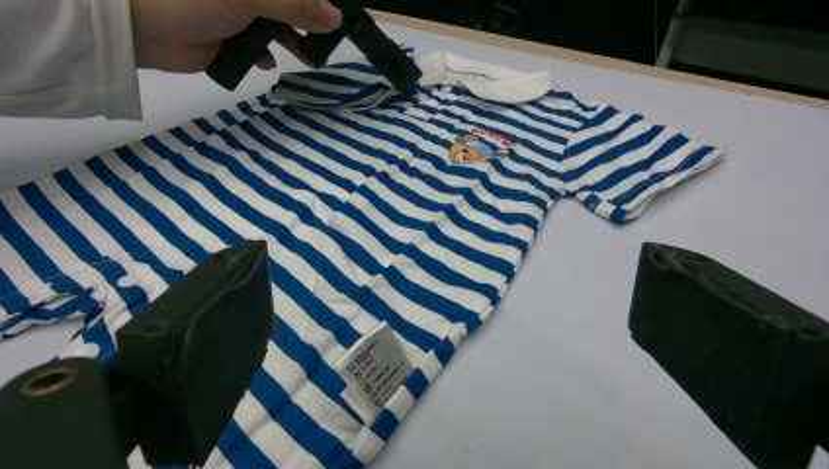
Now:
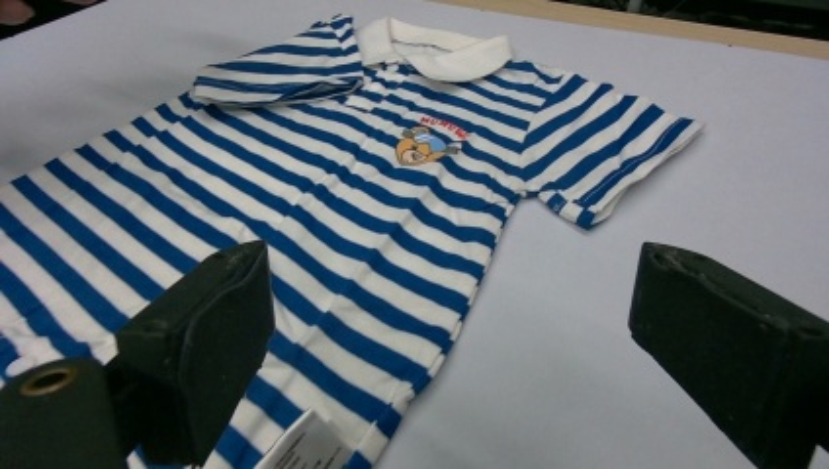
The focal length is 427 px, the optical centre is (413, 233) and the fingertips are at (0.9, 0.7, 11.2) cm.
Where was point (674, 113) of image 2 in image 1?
[698, 141]
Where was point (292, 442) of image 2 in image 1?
[368, 345]
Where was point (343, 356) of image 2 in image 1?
[402, 300]
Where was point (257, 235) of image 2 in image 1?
[327, 205]
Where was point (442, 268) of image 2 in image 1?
[491, 242]
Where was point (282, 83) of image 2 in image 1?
[350, 93]
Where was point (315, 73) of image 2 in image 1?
[379, 88]
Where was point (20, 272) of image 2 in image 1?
[121, 217]
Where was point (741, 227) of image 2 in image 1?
[758, 235]
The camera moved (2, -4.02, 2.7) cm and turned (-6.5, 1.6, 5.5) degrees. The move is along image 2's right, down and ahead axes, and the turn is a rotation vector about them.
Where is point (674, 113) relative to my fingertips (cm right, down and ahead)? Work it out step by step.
In image 1: (698, 141)
Lens distortion: small
Without the rotation = (698, 141) rotated by (6.5, -1.6, -5.5) degrees = (678, 64)
Parallax in y = 64 − 113 = -49 px
Pixels from centre = 64 − 233 = -169 px
Depth = (focal length × move down − pixels from centre × move ahead) ÷ parallax = (427 × (-4.02) − (-169) × 2.7) ÷ (-49) = (-1716.54 − (-456.3)) ÷ (-49) = -1260.24 ÷ (-49) = 25.7 cm
Right of the camera ≈ 15.9 cm
Down from the camera ≈ -7.3 cm
Offset = (right, down, depth) − fingertips = (15.9, -7.3, 25.7) − (0.9, 0.7, 11.2) = (15.0, -8.0, 14.5) cm
Would the fingertips close on that exact spot? no
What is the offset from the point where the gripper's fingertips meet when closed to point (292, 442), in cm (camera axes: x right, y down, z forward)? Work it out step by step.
In image 1: (368, 345)
Lens distortion: small
Without the rotation = (368, 345) rotated by (6.5, -1.6, -5.5) degrees = (366, 299)
Parallax in y = 299 − 442 = -143 px
Pixels from centre = 299 − 233 = 66 px
Depth = (focal length × move down − pixels from centre × move ahead) ÷ parallax = (427 × (-4.02) − 66 × 2.7) ÷ (-143) = (-1716.54 − 178.2) ÷ (-143) = -1894.74 ÷ (-143) = 13.2 cm
Right of the camera = (x − centre x) × depth ÷ focal length = (292 − 413) × 13.2 ÷ 427 = -3.7 cm
Down from the camera = (y − centre y) × depth ÷ focal length = (442 − 233) × 13.2 ÷ 427 = 6.5 cm
Offset = (right, down, depth) − fingertips = (-3.7, 6.5, 13.2) − (0.9, 0.7, 11.2) = (-4.6, 5.8, 2.0) cm
Would the fingertips close on that exact spot? no
